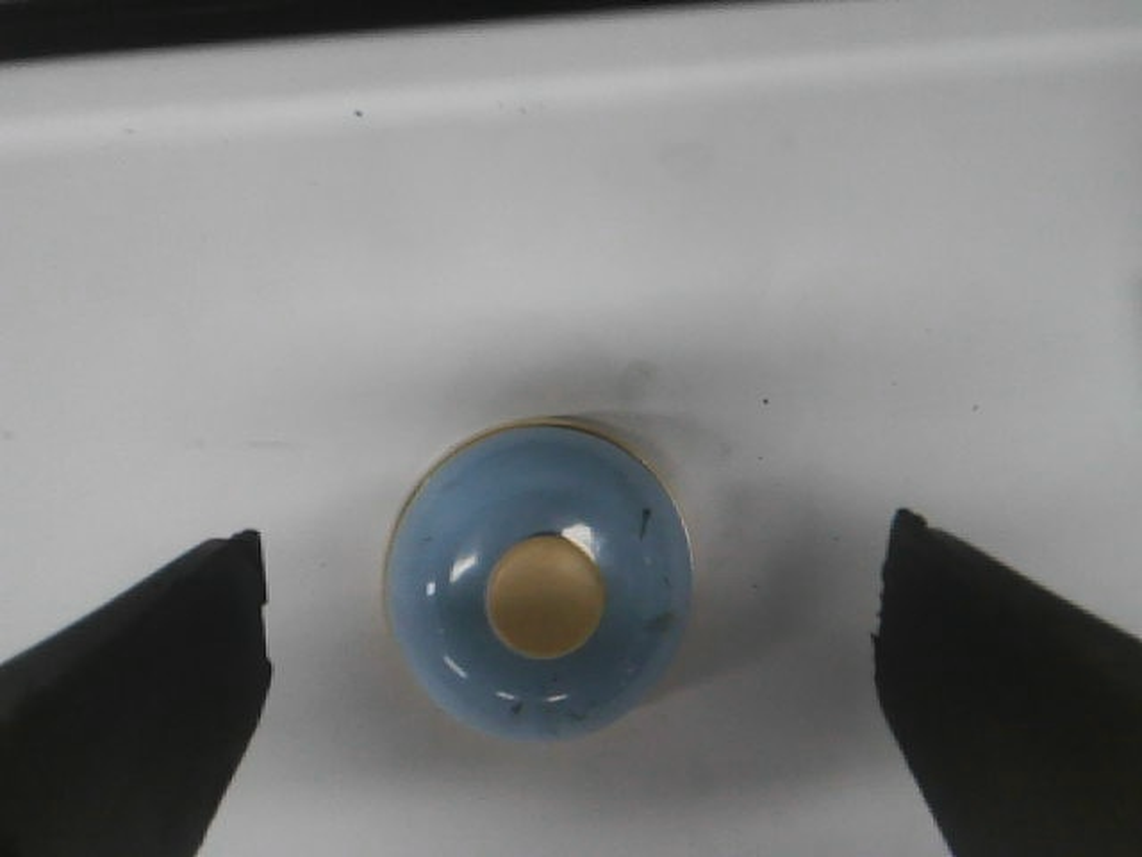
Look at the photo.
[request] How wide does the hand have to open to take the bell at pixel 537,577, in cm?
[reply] approximately 5.6 centimetres
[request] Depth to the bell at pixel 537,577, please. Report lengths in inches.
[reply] approximately 6.0 inches
